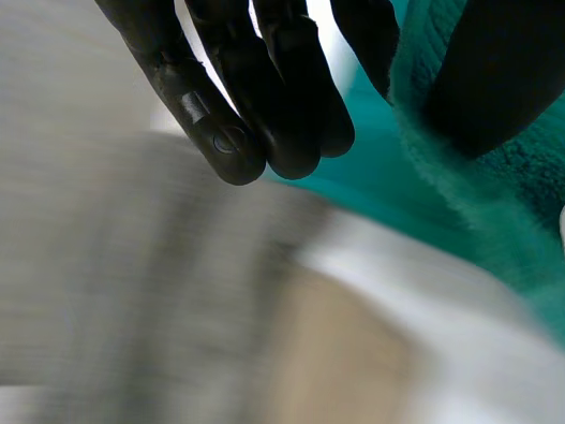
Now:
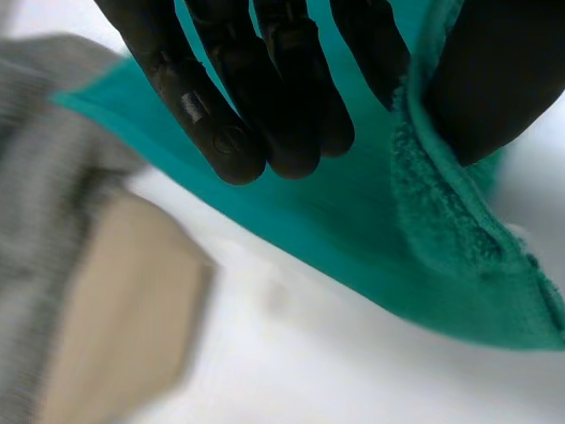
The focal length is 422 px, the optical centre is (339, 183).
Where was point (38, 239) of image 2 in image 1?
[219, 315]
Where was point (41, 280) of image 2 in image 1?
[225, 358]
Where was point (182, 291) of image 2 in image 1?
[382, 375]
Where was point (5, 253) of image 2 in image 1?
[189, 329]
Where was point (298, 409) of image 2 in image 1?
out of view
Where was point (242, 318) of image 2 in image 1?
[459, 410]
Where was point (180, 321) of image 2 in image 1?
[383, 410]
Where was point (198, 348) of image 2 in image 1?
out of view
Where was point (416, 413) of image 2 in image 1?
out of view
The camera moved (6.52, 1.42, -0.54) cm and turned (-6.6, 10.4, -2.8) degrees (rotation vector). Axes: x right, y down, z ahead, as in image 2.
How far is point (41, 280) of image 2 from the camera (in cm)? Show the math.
In image 1: (225, 358)
Lens distortion: small
Corrected for the turn = (225, 358) rotated by (6.6, -10.4, 2.8) degrees = (136, 306)
Disparity in x = 136 - 41 = 95 px
Pixels from centre = 136 - 339 = -203 px
Depth = (focal length * move right - pixels from centre * move ahead) / disparity = (422 * 6.52 - (-203) * (-0.54)) / 95 = (2751.44 - 109.62) / 95 = 2641.82 / 95 = 27.8 cm
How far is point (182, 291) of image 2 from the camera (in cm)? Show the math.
In image 1: (382, 375)
Lens distortion: small
Corrected for the turn = (382, 375) rotated by (6.6, -10.4, 2.8) degrees = (297, 319)
Disparity in x = 297 - 182 = 115 px
Pixels from centre = 297 - 339 = -42 px
Depth = (focal length * move right - pixels from centre * move ahead) / disparity = (422 * 6.52 - (-42) * (-0.54)) / 115 = (2751.44 - 22.68) / 115 = 2728.76 / 115 = 23.7 cm
